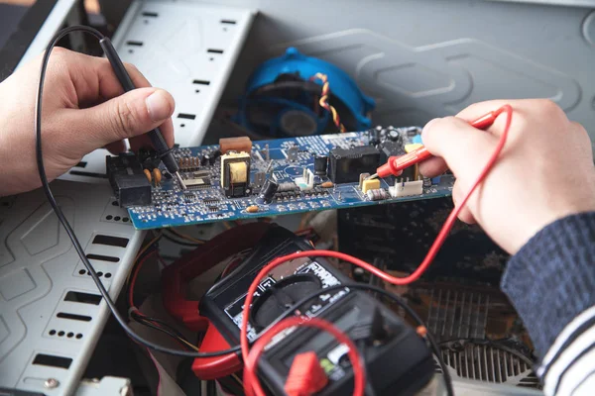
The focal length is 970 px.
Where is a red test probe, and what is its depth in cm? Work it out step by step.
Location: (423, 151)
Endpoints: (367, 178), (499, 113)
Size in the image = √((499 - 367)² + (178 - 113)²) = 147 px
Physical size ≈ 8.4 cm
Depth = focal length · physical size / size in the image = 970 · 8.4 / 147 = 55.4 cm
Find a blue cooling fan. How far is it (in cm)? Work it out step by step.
Location: (299, 98)
Endpoints: (243, 96), (373, 101)
Size in the image = √((373 - 243)² + (101 - 96)²) = 130 px
Physical size ≈ 9.5 cm
Depth = focal length · physical size / size in the image = 970 · 9.5 / 130 = 70.9 cm
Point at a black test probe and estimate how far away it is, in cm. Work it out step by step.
Location: (153, 133)
Endpoints: (103, 38), (184, 188)
Size in the image = √((184 - 103)² + (188 - 38)²) = 170 px
Physical size ≈ 10.1 cm
Depth = focal length · physical size / size in the image = 970 · 10.1 / 170 = 57.6 cm
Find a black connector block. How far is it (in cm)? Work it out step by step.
Location: (128, 180)
Endpoints: (115, 156), (141, 204)
Size in the image = √((141 - 115)² + (204 - 156)²) = 55 px
Physical size ≈ 3.1 cm
Depth = focal length · physical size / size in the image = 970 · 3.1 / 55 = 54.7 cm
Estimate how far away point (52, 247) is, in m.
0.538
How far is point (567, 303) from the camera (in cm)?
44.9
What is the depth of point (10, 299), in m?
0.511
